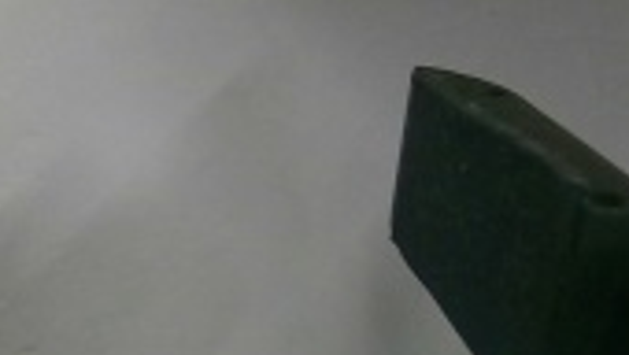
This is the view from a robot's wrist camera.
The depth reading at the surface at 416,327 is 13.2 cm.
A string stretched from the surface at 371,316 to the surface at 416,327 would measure 0.7 cm.
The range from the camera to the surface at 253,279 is 12.7 cm.
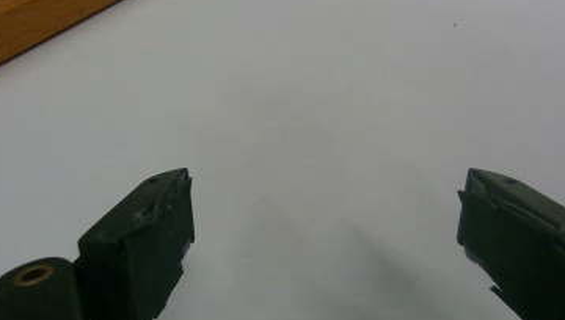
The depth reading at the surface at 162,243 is 7.5 cm.
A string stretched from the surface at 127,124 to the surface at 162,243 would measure 9.3 cm.
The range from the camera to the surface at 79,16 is 18.1 cm.
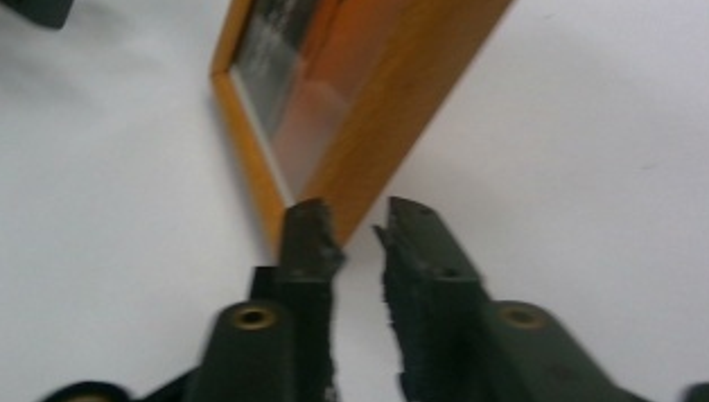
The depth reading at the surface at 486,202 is 20.6 cm.
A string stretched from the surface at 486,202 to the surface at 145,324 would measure 13.9 cm.
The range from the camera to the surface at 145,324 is 16.3 cm.
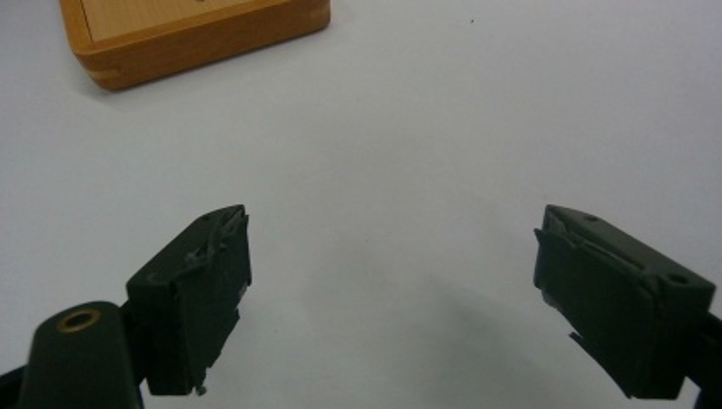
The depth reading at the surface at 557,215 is 8.3 cm.
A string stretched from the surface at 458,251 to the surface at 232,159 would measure 9.8 cm.
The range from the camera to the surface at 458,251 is 13.5 cm.
